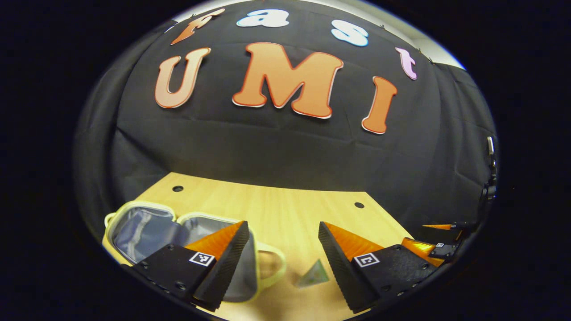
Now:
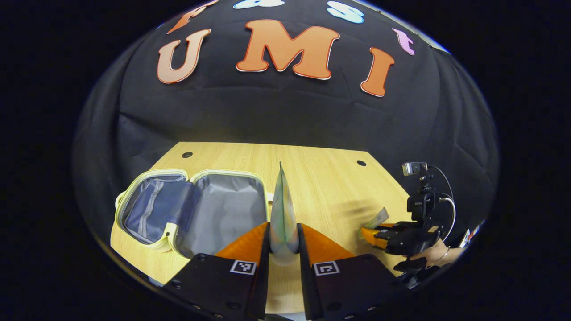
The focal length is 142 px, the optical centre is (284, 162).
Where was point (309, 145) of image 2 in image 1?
[305, 187]
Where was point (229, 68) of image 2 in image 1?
[224, 100]
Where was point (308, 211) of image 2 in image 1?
[301, 262]
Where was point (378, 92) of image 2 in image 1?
[380, 129]
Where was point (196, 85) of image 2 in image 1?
[190, 115]
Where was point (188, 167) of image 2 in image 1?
[177, 204]
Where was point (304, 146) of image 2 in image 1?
[300, 188]
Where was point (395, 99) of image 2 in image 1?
[396, 134]
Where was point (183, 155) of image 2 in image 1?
[173, 188]
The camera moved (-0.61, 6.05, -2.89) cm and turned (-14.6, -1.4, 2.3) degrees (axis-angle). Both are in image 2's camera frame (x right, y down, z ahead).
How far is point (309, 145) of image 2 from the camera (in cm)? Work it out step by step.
Same point in image 1: (305, 187)
Lens distortion: small
Corrected for the turn = (305, 187) rotated by (14.6, 1.4, -2.3) degrees = (309, 150)
Disparity in y = 150 - 145 = 5 px, too small to triangulate
Depth by eye ≈ 75.0 cm
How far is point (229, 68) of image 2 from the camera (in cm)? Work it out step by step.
Same point in image 1: (224, 100)
Lens distortion: too large to triangulate
Depth by eye ≈ 42.3 cm
